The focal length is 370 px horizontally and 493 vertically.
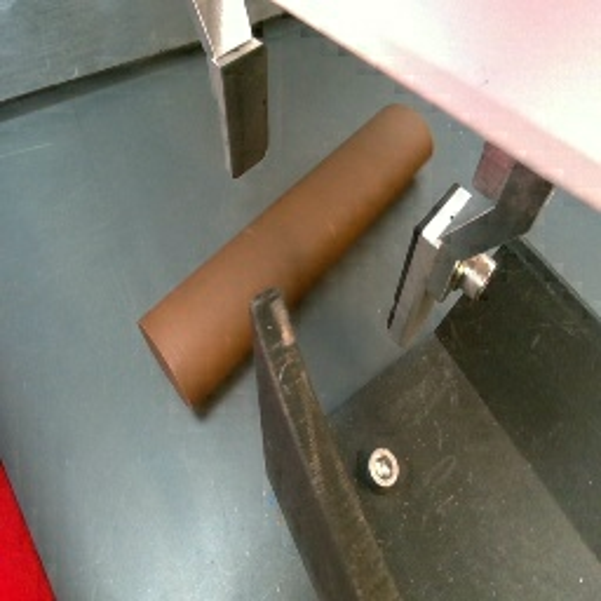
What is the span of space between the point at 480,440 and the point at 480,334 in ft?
0.09

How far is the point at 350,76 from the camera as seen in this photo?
24.1 centimetres

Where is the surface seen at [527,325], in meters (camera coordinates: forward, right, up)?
(0.125, 0.080, -0.006)

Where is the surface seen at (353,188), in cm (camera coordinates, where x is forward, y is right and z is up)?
(16.0, 2.6, 3.7)

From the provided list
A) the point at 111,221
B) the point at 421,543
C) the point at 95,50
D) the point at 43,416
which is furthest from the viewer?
the point at 95,50

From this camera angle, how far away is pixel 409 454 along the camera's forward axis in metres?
0.12

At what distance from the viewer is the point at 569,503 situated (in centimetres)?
11.5

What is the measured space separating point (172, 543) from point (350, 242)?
110 mm

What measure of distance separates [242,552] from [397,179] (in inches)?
5.28

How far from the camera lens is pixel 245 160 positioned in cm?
14.6

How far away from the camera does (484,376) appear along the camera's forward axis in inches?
5.23

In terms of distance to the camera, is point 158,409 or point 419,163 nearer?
point 158,409

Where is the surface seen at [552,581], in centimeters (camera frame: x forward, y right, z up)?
(10.8, 7.7, -6.2)

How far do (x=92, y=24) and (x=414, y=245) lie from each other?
22.1cm

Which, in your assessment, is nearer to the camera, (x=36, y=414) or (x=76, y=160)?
(x=36, y=414)

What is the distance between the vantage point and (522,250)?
0.13 metres

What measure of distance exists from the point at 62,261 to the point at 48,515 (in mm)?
85

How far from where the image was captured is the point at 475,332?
0.14 meters

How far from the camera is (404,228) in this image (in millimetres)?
180

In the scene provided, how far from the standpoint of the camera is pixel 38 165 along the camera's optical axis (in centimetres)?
19.5

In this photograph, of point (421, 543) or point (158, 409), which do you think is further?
point (158, 409)

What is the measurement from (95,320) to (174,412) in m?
0.05

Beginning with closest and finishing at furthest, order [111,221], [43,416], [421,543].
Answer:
1. [421,543]
2. [43,416]
3. [111,221]
